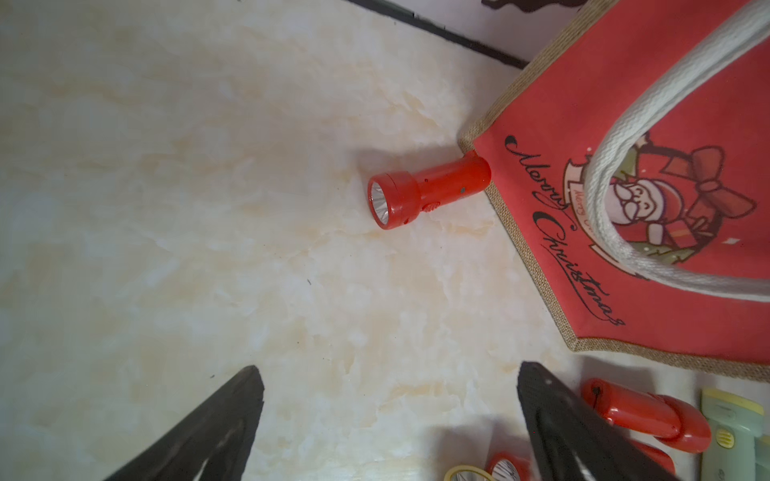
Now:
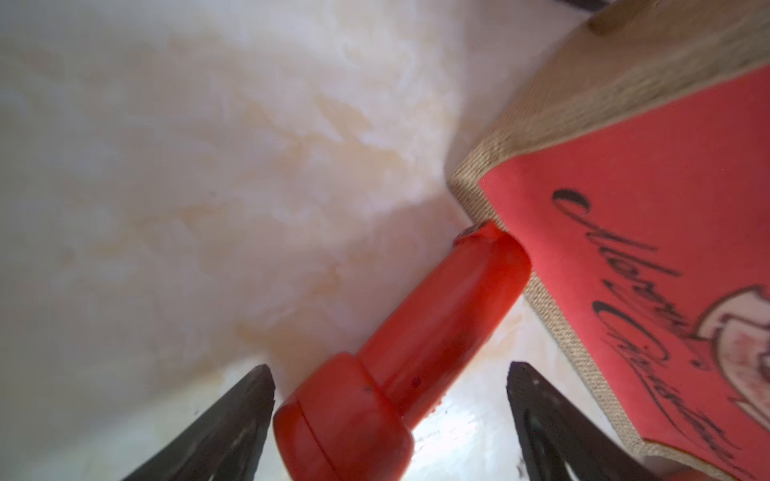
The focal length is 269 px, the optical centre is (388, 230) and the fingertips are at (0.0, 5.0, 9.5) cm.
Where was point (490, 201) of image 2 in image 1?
[478, 152]
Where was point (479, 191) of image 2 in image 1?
[472, 145]
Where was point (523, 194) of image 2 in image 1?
[493, 147]
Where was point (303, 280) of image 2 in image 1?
[385, 158]
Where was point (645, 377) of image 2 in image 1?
[565, 267]
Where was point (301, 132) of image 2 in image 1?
[395, 102]
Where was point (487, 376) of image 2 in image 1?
[467, 243]
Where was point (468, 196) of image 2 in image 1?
[466, 148]
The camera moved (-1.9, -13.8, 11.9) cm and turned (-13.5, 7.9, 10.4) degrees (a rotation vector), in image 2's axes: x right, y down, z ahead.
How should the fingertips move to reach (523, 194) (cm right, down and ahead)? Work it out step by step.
Match in image 1: (493, 147)
Lens distortion: small
Without the rotation = (493, 147) rotated by (13.5, -7.9, -10.4) degrees = (438, 60)
Disparity in y = 60 − 194 = -134 px
Pixels from centre = 60 − 230 = -170 px
Depth = (focal length × move down − pixels from centre × move ahead) / disparity = (269 × (-13.8) − (-170) × 11.9) / (-134) = (-3712.2 − (-2023)) / (-134) = -1689.2 / (-134) = 12.6 cm
Right of the camera = (x − centre x) × depth / focal length = (523 − 388) × 12.6 / 269 = 6.3 cm
Down from the camera = (y − centre y) × depth / focal length = (194 − 230) × 12.6 / 269 = -1.7 cm
Offset = (right, down, depth) − fingertips = (6.3, -1.7, 12.6) − (0.0, 5.0, 9.5) = (6.3, -6.7, 3.1) cm
Between the fingers? no
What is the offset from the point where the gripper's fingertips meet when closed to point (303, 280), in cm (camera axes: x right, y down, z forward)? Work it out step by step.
Match in image 1: (385, 158)
Lens distortion: small
Without the rotation = (385, 158) rotated by (13.5, -7.9, -10.4) degrees = (325, 88)
Disparity in y = 88 − 280 = -192 px
Pixels from centre = 88 − 230 = -142 px
Depth = (focal length × move down − pixels from centre × move ahead) / disparity = (269 × (-13.8) − (-142) × 11.9) / (-192) = (-3712.2 − (-1689.8)) / (-192) = -2022.4 / (-192) = 10.5 cm
Right of the camera ≈ -3.3 cm
Down from the camera ≈ 1.8 cm
Offset = (right, down, depth) − fingertips = (-3.3, 1.8, 10.5) − (0.0, 5.0, 9.5) = (-3.3, -3.2, 1.0) cm
Between the fingers? no
